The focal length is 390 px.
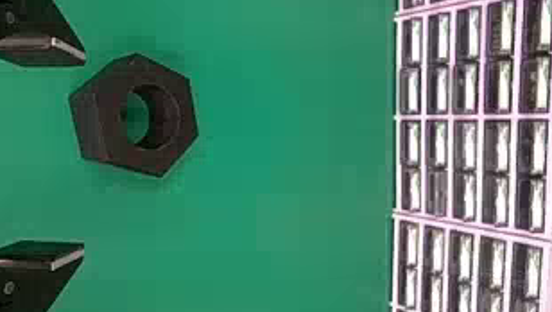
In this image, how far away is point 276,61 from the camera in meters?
0.464

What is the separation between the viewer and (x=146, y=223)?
35.4cm

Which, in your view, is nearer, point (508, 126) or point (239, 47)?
point (239, 47)

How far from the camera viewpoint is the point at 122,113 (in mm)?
331

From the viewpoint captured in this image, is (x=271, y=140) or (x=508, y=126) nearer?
(x=271, y=140)

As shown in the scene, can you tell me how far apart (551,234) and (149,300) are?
51.4 centimetres

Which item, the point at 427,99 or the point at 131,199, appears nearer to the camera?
the point at 131,199

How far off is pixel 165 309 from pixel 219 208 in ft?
0.370

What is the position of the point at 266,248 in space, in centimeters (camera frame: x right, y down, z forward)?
(-1.3, 11.1, 46.7)

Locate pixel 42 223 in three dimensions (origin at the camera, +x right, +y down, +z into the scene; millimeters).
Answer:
(-185, 53, 293)

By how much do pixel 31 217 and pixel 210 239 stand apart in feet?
0.574

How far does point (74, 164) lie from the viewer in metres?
0.308

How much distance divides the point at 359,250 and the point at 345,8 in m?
0.365

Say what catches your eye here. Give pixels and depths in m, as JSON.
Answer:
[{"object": "nut", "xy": [180, 128], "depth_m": 0.311}]

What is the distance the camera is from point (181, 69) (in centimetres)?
37.3

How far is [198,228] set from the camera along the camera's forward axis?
0.396 meters

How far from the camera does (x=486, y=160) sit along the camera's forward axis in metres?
0.576

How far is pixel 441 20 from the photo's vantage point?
1.959 ft
